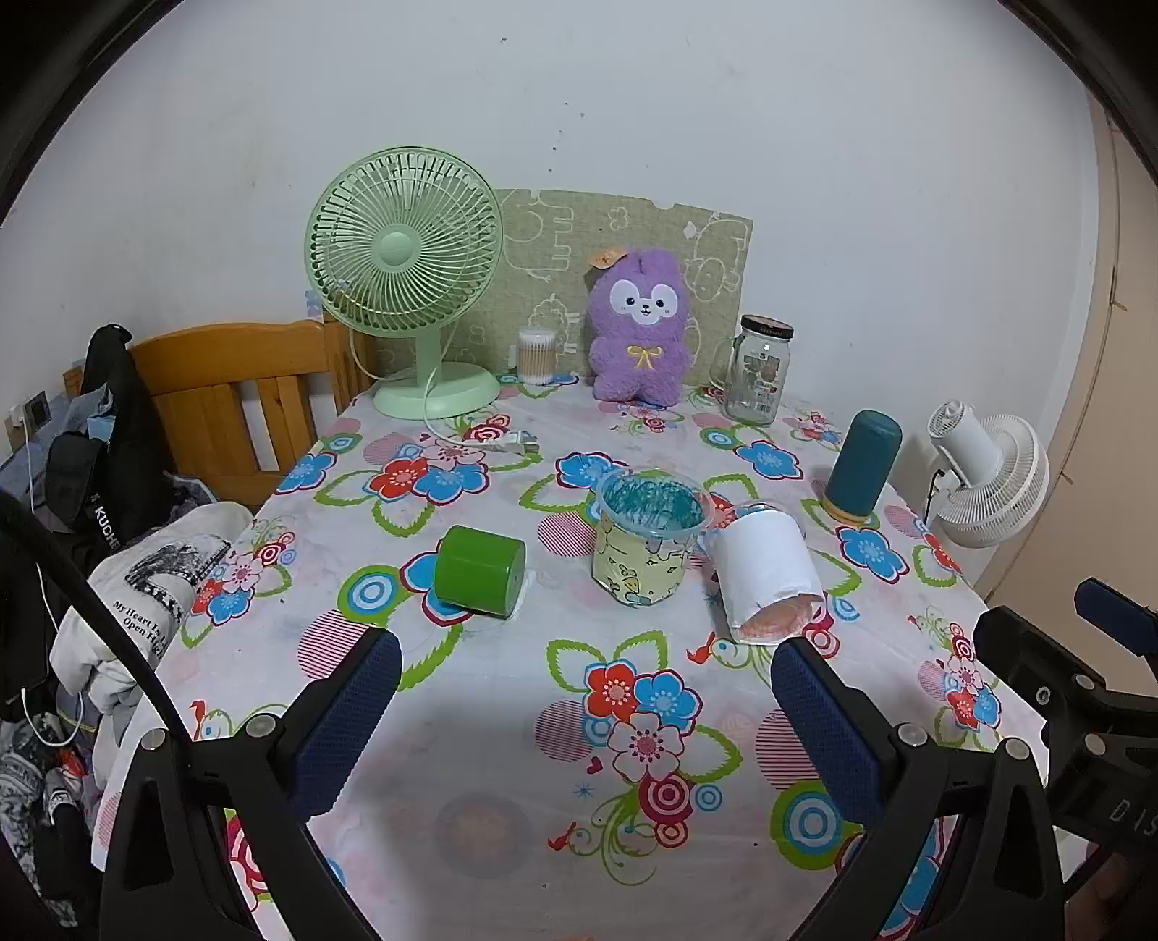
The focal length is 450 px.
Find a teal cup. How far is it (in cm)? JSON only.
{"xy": [863, 467], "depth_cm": 37.1}
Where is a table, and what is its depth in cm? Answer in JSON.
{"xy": [507, 724], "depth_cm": 22.2}
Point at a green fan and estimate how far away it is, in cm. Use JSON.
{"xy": [406, 283], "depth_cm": 39.3}
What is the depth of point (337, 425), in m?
0.496
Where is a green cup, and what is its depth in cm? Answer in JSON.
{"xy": [480, 572], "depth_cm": 26.1}
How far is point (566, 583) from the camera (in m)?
0.316
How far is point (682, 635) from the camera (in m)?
0.282
